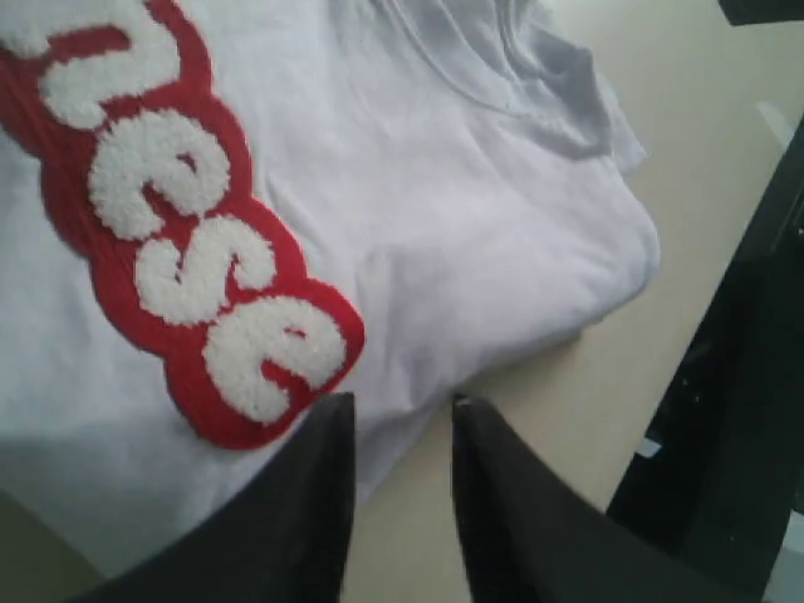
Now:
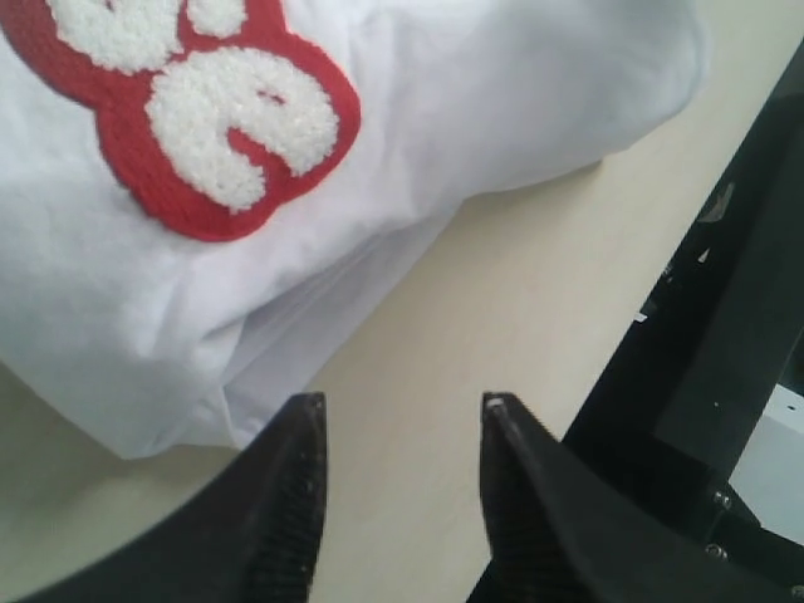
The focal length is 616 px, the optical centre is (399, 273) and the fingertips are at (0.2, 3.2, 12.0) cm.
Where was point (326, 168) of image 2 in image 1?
[337, 381]
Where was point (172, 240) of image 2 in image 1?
[217, 453]
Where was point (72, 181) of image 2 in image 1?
[146, 416]
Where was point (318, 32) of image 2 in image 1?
[331, 273]
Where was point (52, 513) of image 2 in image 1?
out of view
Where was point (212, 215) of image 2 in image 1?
[248, 430]
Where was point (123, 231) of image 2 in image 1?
[181, 451]
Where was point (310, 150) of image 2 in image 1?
[325, 369]
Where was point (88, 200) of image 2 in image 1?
[157, 429]
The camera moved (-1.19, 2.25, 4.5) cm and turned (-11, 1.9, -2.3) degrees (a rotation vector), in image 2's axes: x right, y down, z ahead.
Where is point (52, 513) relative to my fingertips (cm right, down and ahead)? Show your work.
Match in image 1: out of view, so can't triangulate
Depth ≈ 18.8 cm
Right of the camera ≈ -10.5 cm
Down from the camera ≈ 7.2 cm
Offset = (right, down, depth) - fingertips = (-10.5, 7.2, 18.8) - (0.2, 3.2, 12.0) = (-10.7, 4.0, 6.8) cm
Between the fingers? no
